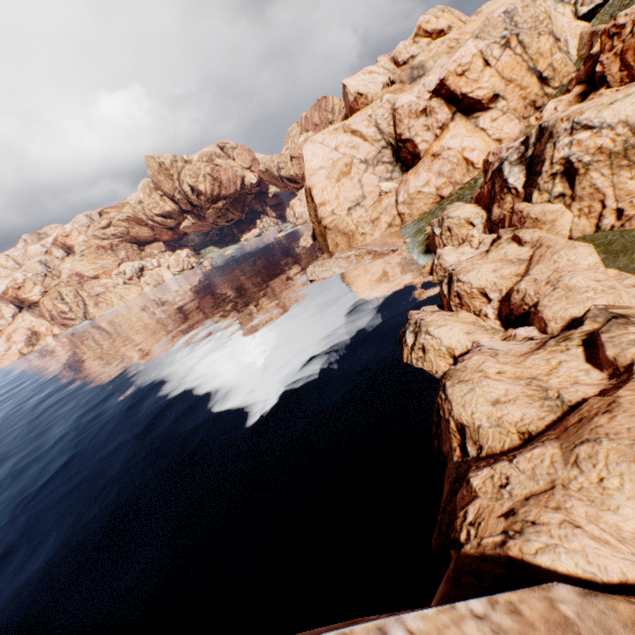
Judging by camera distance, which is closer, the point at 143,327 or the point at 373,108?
the point at 373,108

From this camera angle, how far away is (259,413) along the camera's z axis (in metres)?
22.5

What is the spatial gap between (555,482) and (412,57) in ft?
277

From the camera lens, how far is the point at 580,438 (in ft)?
24.6

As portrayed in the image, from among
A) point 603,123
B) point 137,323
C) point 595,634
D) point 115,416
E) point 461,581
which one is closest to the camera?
point 595,634

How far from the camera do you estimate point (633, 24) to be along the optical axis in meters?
35.3

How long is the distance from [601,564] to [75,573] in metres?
22.5

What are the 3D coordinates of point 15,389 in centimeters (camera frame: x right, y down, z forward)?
(-6245, 1487, 6562)

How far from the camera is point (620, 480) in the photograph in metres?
6.24

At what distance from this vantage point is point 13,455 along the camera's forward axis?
34.2 metres

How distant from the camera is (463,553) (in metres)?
6.84

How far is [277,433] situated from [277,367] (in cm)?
819

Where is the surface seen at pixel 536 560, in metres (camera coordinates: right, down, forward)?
(4.03, 4.47, 5.85)

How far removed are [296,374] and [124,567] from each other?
14546mm

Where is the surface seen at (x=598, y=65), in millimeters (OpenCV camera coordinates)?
(34081, -30474, 38469)

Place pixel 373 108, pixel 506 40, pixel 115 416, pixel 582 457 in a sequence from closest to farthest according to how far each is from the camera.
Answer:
pixel 582 457 → pixel 115 416 → pixel 506 40 → pixel 373 108

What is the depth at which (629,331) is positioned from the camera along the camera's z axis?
10.2 m

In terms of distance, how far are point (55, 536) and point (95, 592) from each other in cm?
758

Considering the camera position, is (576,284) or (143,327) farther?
(143,327)

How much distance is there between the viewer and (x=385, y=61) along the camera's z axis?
7144 centimetres

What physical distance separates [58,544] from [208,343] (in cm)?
2401

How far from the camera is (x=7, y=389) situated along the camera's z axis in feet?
226

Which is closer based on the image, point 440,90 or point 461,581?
point 461,581
